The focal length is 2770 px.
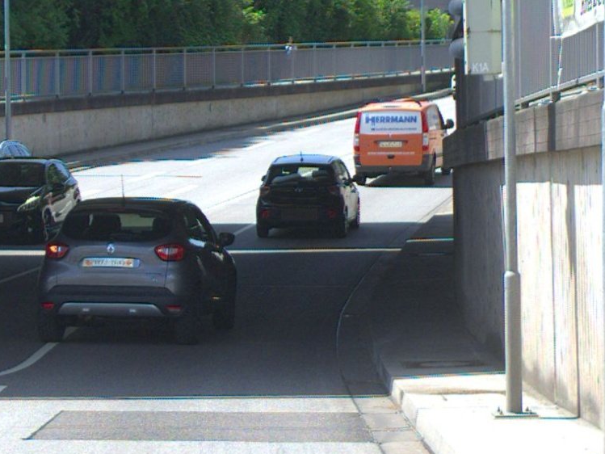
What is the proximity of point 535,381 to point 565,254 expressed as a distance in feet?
7.57

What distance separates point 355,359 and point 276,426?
7243 mm

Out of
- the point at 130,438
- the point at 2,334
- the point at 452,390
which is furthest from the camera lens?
the point at 2,334

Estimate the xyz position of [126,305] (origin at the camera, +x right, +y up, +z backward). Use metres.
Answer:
(-1.86, -0.83, -29.20)

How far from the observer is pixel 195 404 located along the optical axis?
74.5 ft

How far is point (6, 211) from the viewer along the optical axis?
49.4m

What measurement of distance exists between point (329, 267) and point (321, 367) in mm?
16533

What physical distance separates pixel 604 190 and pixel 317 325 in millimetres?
14064

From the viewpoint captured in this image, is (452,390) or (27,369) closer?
(452,390)

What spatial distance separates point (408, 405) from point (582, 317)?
278 cm

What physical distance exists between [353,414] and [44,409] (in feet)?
8.14

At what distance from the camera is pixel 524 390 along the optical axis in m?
22.0

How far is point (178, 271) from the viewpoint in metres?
29.2

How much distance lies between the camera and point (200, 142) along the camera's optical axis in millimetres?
79875

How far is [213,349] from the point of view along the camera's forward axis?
2894 centimetres

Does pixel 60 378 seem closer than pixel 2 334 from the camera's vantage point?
Yes

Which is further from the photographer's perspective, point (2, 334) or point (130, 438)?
point (2, 334)

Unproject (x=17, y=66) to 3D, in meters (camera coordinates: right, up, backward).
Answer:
(-7.26, 4.05, -70.40)

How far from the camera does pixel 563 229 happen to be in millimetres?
21222

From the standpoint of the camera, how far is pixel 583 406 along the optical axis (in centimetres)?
2027

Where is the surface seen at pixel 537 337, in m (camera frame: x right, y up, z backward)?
(2.02, -0.94, -23.80)

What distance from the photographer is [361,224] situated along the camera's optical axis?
50.8 meters

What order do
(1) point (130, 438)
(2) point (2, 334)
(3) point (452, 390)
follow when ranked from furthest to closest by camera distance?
(2) point (2, 334), (3) point (452, 390), (1) point (130, 438)
